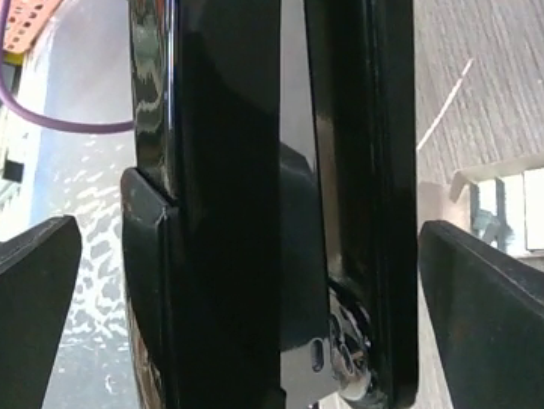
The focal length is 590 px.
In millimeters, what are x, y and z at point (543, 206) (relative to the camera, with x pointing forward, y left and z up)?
(250, -113, 0)

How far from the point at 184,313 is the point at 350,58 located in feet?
0.17

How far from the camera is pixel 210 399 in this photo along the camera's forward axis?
0.347ft

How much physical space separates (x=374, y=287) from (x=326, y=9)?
5.0 cm

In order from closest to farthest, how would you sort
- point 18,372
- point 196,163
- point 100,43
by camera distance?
1. point 196,163
2. point 18,372
3. point 100,43

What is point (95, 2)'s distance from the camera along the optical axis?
75.1cm

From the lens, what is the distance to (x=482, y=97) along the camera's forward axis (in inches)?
11.42

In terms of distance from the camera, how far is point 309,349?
11.7cm

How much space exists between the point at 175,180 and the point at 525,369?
6.2 centimetres

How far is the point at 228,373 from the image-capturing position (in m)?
0.10

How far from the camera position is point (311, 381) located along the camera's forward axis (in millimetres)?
119

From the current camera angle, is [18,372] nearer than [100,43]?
Yes

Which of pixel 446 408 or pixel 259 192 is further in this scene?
pixel 446 408

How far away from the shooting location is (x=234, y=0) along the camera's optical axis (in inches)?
3.45

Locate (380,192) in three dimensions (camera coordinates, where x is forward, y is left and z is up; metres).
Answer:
(0.103, -0.019, 0.002)

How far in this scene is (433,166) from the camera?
0.994 ft

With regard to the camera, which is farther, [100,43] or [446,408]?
[100,43]

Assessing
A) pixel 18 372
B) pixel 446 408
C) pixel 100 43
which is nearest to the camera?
pixel 18 372

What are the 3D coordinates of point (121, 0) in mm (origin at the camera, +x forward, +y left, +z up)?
(686, 180, 243)

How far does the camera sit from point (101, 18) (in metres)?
0.72

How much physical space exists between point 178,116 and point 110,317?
0.46 metres
